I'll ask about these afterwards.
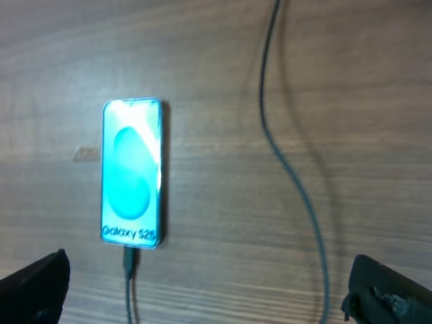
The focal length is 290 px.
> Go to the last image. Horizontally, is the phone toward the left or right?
left
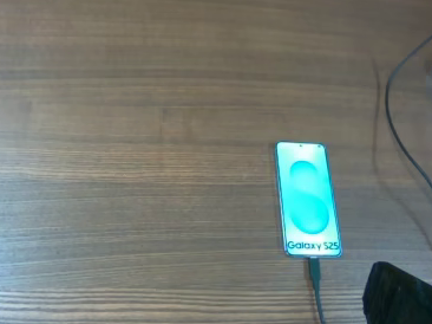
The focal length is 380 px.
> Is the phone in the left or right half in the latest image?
right
